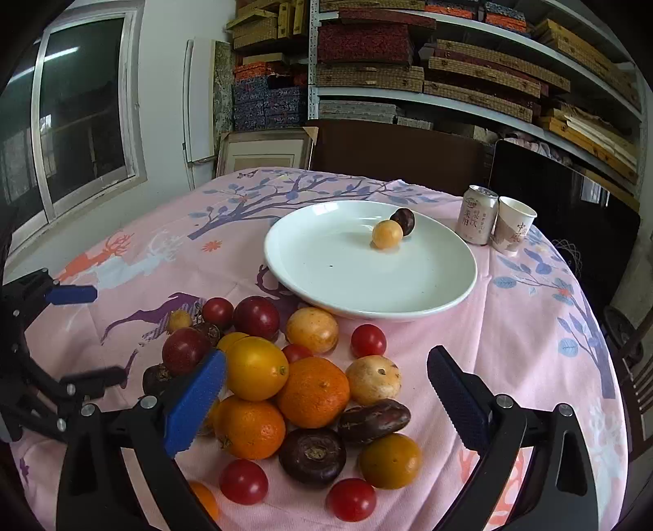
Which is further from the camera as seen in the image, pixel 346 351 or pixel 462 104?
pixel 462 104

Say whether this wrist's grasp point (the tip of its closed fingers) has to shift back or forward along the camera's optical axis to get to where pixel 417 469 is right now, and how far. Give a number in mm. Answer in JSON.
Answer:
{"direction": "back", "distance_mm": 23}

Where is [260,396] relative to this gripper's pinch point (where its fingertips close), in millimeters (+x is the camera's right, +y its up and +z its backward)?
(-38, -28, 4)

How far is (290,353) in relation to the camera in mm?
181

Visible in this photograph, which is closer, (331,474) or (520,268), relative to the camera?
(331,474)

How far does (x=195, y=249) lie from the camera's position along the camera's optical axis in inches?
13.21

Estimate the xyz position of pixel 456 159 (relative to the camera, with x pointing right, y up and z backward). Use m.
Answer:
(0.583, 0.542, -0.939)

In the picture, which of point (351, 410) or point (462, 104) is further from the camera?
point (462, 104)

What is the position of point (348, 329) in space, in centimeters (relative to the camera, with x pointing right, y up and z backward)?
(1.9, -4.6, -22.8)

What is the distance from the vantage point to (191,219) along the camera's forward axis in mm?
416

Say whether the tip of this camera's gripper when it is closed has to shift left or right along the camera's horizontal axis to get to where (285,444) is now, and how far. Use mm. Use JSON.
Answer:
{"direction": "left", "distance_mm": 28}

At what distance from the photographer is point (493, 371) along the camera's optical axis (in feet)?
0.591

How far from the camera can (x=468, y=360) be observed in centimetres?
19.6

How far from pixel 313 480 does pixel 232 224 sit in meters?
0.389

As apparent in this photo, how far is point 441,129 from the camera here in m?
1.007

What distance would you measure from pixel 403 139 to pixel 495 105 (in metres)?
0.498

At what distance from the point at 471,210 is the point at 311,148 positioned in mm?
1016

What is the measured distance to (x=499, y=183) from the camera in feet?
2.739

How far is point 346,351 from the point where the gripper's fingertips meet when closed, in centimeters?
8.6

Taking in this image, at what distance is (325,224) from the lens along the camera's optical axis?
1.227 ft

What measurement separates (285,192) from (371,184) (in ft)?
0.656

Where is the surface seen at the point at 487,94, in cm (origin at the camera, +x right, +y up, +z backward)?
(71.4, 82.4, -72.4)

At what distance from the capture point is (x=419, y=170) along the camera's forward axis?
3.413 feet

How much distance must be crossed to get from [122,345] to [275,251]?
0.206 metres

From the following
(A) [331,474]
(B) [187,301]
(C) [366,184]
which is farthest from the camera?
(C) [366,184]

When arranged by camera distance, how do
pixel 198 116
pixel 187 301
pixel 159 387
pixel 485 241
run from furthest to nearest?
pixel 198 116 > pixel 485 241 > pixel 187 301 > pixel 159 387

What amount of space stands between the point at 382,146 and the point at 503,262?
94.9cm
